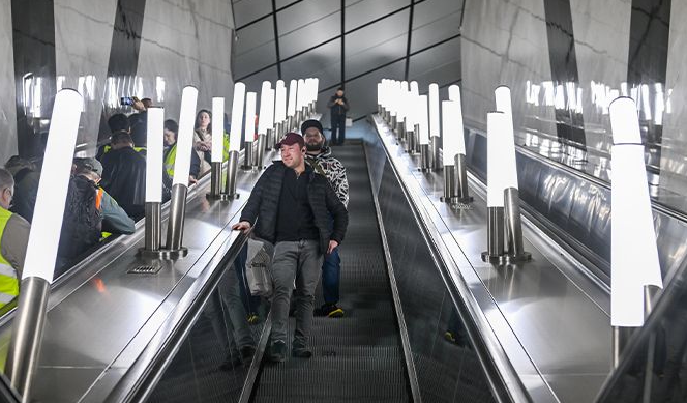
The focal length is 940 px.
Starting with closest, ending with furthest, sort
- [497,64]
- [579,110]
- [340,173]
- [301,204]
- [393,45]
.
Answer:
[301,204] → [340,173] → [579,110] → [497,64] → [393,45]

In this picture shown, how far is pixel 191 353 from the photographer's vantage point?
13.6ft

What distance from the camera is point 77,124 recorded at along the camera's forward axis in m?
3.18

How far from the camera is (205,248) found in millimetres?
6038

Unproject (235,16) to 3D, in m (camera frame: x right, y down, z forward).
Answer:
(-3.05, -5.22, 26.74)

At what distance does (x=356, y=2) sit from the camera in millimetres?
27700

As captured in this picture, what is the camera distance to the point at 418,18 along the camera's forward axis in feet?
93.3

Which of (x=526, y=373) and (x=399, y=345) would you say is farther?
(x=399, y=345)

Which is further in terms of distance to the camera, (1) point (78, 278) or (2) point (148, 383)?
(1) point (78, 278)

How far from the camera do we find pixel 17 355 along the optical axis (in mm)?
3032

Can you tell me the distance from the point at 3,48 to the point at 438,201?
15.2ft

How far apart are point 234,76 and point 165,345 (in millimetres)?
24575

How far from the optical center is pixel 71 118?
10.2 ft

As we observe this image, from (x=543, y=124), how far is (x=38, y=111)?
7964 millimetres

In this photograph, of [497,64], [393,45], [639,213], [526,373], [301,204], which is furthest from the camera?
[393,45]

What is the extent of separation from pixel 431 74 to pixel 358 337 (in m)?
23.1

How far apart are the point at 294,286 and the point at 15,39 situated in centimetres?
442

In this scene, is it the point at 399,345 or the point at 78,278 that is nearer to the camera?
the point at 78,278

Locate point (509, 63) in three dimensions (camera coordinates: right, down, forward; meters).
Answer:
(3.35, -2.77, 19.10)

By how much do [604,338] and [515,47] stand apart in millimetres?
15176

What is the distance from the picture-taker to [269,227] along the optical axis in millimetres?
6574

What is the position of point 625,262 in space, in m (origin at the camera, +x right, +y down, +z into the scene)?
(0.80, 0.17, 2.68)

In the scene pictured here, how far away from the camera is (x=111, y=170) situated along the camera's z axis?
324 inches
